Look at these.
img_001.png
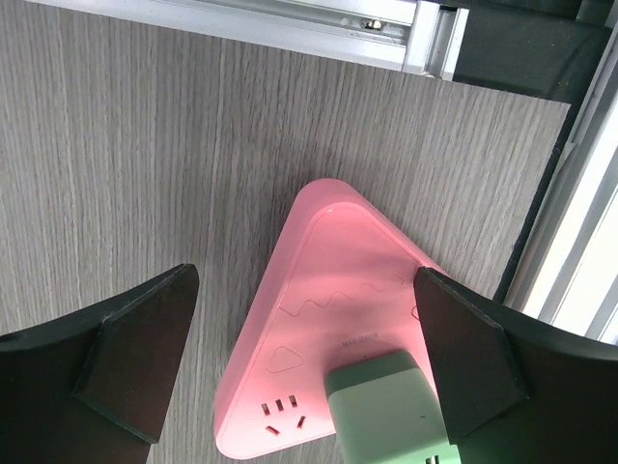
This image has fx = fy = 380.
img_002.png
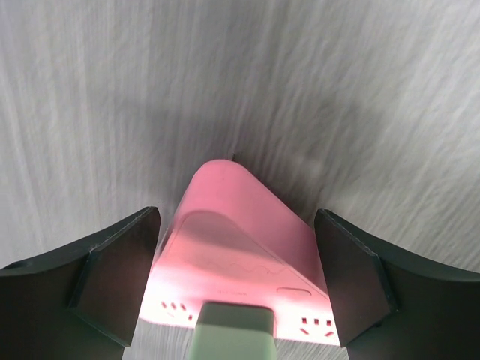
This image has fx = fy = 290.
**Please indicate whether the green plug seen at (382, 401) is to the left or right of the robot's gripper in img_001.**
Right.

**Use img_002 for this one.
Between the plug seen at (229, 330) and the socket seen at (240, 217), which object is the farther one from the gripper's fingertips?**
The plug.

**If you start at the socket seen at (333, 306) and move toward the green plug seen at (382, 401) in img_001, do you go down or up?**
Down.

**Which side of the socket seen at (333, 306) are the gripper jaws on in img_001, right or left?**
Left.

